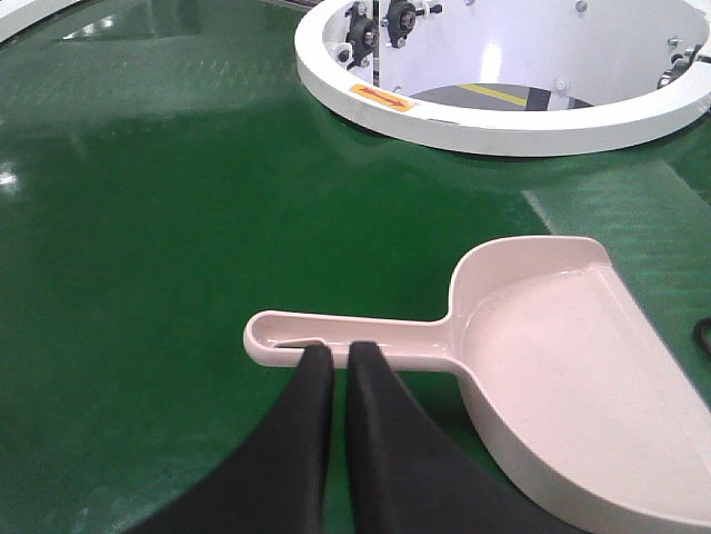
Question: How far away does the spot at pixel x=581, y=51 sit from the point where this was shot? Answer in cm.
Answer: The spot at pixel x=581, y=51 sits about 100.8 cm away.

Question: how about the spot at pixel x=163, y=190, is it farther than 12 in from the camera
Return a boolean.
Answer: True

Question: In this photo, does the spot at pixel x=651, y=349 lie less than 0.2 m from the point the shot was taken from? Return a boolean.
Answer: False

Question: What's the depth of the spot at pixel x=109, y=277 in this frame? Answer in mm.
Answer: I'd estimate 464 mm.

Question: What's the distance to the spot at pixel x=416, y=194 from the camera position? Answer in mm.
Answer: Roughly 537 mm from the viewpoint.

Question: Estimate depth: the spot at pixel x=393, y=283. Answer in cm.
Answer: About 44.6 cm.

